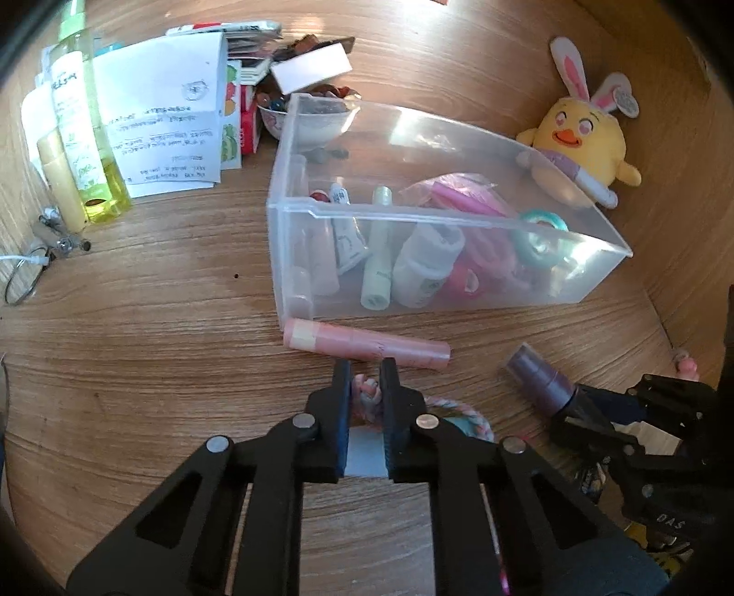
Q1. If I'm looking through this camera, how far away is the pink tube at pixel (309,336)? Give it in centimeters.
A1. Roughly 12.8 cm from the viewpoint.

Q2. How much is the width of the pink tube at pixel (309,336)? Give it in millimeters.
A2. Close to 14 mm.

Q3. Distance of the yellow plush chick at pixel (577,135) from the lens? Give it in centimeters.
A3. It's roughly 25.3 cm from the lens.

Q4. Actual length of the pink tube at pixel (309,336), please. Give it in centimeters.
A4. About 8.2 cm, I think.

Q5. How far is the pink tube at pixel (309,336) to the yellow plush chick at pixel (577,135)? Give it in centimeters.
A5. It's about 41.0 cm.

